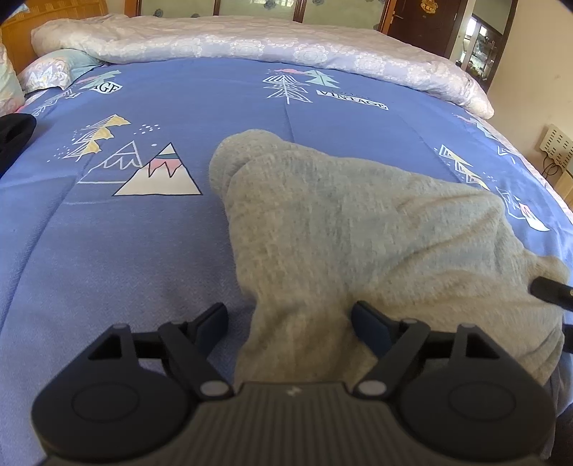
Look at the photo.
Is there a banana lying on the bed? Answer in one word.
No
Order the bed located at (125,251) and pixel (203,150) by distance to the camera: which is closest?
The bed located at (125,251)
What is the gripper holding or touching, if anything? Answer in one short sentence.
The gripper is touching a crumpled grey cloth.
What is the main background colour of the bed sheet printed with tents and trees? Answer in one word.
Blue
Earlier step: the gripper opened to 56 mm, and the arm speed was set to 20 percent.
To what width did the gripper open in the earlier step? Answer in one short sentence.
The gripper opened to 56 mm.
